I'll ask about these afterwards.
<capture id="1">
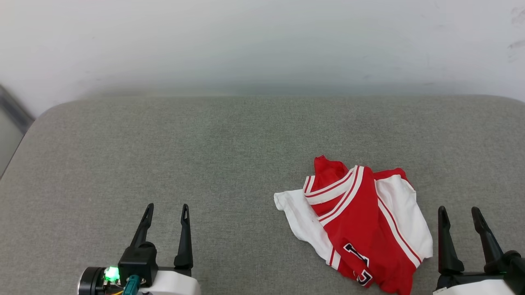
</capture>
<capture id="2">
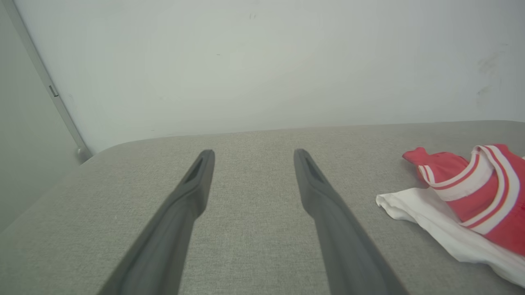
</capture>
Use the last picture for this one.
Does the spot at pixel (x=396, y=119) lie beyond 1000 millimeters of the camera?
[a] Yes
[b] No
[b]
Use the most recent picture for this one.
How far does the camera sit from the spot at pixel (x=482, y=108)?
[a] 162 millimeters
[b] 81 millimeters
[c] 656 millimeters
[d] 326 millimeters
[c]
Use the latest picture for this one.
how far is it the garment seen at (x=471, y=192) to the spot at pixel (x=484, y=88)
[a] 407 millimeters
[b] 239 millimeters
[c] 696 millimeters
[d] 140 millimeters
[c]
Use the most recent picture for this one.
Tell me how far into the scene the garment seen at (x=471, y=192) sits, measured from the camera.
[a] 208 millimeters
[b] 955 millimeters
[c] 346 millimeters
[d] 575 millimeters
[a]
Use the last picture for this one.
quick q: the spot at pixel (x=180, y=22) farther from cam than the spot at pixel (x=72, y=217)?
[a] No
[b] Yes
[b]
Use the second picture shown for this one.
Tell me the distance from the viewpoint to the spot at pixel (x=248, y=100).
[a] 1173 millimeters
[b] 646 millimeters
[b]
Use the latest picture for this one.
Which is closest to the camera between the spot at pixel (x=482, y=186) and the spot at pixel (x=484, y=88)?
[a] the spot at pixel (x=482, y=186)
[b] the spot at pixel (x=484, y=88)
[a]
